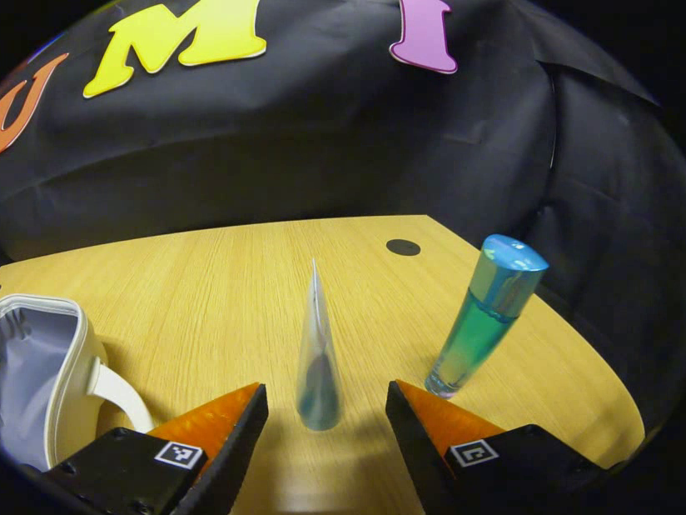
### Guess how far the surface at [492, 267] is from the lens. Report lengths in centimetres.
11.3cm.

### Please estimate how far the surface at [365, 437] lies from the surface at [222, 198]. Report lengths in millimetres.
422mm.

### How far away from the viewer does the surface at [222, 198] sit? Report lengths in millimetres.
400mm.

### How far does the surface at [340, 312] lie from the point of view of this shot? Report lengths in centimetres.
26.2cm.

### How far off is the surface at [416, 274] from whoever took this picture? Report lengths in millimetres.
338mm.

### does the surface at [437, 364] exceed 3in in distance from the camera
Yes.

